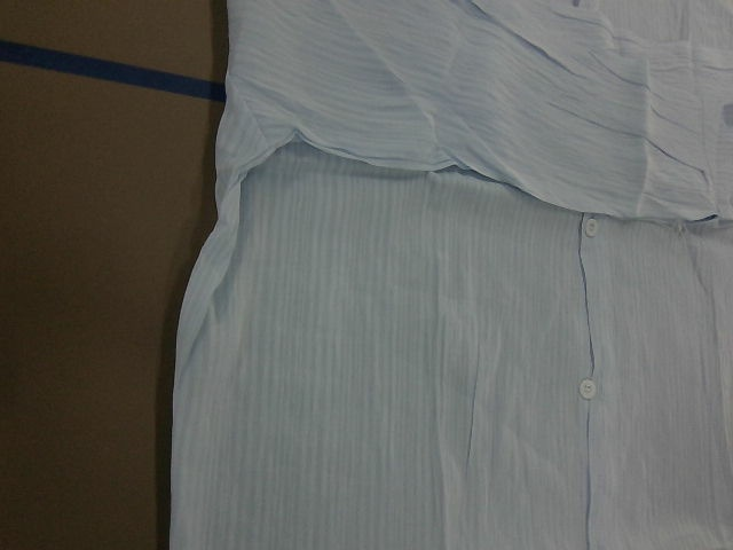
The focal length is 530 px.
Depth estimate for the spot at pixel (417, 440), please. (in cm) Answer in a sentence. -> In this image, the depth of the spot at pixel (417, 440) is roughly 29.5 centimeters.
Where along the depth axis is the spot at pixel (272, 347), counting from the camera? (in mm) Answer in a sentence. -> The distance between the lens and the spot at pixel (272, 347) is 268 millimeters.
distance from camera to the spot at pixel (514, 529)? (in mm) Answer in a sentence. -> From the viewpoint of this photo, the spot at pixel (514, 529) is 312 millimeters away.
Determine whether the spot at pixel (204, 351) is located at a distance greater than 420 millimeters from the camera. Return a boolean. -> false
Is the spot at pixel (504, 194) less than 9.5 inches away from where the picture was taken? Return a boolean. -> false
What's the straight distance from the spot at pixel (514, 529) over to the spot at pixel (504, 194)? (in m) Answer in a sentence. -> The 3D distance between the spot at pixel (514, 529) and the spot at pixel (504, 194) comes to 0.204 meters.
